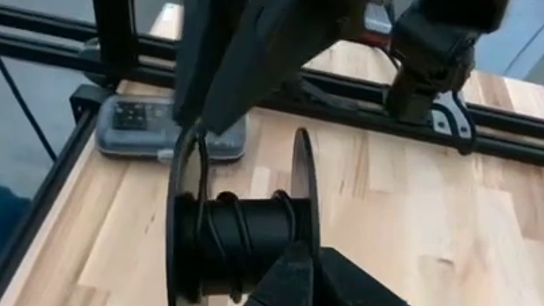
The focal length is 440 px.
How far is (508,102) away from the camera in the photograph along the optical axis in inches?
25.31

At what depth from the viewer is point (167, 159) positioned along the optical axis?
0.458 m

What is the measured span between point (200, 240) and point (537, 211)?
0.516m

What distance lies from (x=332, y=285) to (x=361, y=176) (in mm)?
433

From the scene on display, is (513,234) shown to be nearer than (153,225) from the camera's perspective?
No

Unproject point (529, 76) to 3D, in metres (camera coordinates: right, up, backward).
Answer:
(1.272, 0.376, -2.175)

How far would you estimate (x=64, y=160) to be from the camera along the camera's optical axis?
1.490 ft

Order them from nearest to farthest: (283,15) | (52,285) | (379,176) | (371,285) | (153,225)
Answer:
(371,285)
(283,15)
(52,285)
(153,225)
(379,176)

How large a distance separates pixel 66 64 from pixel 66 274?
285mm

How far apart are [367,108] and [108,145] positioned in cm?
31.1

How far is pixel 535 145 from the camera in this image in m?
0.566

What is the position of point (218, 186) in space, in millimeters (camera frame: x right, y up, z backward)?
(-57, -36, -463)

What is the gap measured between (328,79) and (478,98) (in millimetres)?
230

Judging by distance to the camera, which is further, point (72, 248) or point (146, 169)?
point (146, 169)

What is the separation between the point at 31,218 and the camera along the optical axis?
404 mm

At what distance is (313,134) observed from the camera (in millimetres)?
535

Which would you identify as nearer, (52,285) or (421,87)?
(52,285)

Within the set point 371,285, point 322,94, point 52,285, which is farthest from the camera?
point 322,94

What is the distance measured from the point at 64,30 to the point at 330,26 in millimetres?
505

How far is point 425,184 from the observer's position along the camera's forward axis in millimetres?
510

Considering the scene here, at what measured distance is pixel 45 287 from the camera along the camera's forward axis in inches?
14.25

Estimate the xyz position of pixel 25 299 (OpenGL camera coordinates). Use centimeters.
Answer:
(-20.6, -12.2, -35.3)

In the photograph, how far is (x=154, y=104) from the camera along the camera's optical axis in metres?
0.494
